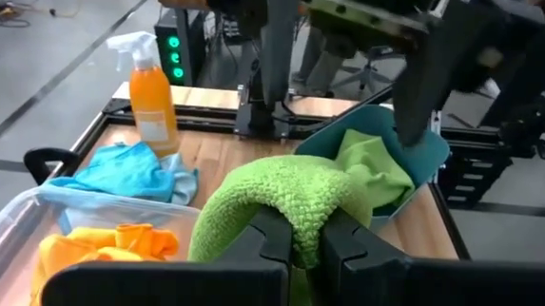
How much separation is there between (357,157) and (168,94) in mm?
379

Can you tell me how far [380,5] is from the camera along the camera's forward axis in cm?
17.6

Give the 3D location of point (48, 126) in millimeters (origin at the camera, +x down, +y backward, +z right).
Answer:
(-175, -2021, -1495)

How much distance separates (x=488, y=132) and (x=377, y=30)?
74.0cm

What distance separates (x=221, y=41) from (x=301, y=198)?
2770 millimetres

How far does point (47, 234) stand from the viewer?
1.648 ft

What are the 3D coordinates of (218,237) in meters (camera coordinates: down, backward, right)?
(0.027, -0.099, -0.017)

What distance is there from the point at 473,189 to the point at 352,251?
876 millimetres

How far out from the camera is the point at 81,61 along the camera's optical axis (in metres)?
2.665

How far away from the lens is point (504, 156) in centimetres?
72.2

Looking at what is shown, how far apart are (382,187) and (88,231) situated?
17.73 inches

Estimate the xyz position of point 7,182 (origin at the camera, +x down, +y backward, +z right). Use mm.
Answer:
(164, -1654, -1454)

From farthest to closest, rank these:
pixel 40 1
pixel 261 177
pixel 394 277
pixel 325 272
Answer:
pixel 40 1 → pixel 261 177 → pixel 325 272 → pixel 394 277

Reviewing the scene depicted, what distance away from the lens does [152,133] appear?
612 mm

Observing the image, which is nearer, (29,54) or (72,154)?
(72,154)

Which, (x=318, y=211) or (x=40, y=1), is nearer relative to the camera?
(x=318, y=211)

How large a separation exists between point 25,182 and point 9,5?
2890mm

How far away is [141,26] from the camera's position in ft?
10.650

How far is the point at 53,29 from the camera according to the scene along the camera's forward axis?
3.086 metres

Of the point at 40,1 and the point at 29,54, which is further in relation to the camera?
the point at 40,1

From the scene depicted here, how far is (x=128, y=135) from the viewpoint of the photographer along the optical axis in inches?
27.38

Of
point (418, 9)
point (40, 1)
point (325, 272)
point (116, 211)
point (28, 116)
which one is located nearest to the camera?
point (325, 272)

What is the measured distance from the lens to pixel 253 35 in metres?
0.188
